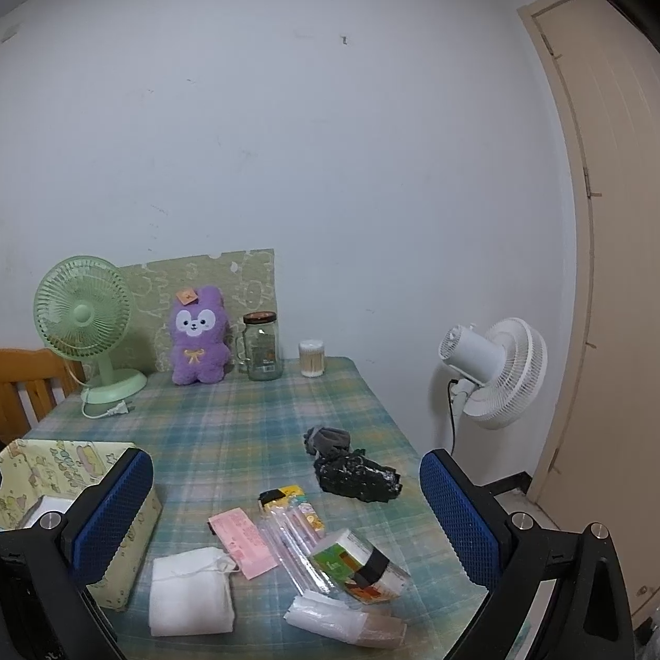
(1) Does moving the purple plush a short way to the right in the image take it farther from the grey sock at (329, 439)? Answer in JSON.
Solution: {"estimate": "no"}
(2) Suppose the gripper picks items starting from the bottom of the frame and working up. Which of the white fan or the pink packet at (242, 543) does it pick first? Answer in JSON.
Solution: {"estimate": "the pink packet"}
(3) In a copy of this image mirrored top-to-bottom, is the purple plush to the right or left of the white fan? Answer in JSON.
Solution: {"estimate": "left"}
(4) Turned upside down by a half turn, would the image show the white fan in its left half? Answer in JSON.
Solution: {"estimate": "yes"}
